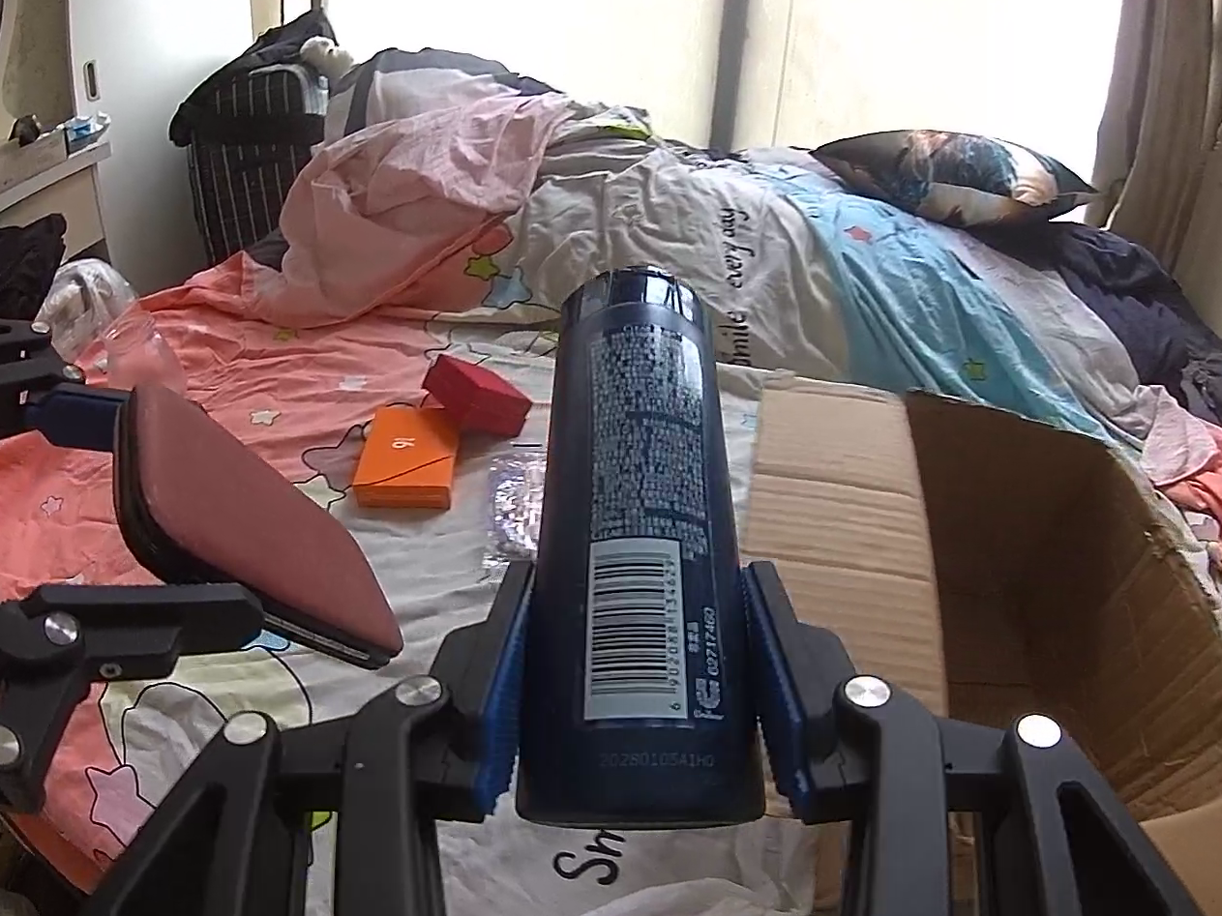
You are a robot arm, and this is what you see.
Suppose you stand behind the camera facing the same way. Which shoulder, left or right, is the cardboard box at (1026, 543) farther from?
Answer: left
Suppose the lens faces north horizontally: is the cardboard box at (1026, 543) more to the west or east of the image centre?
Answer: east
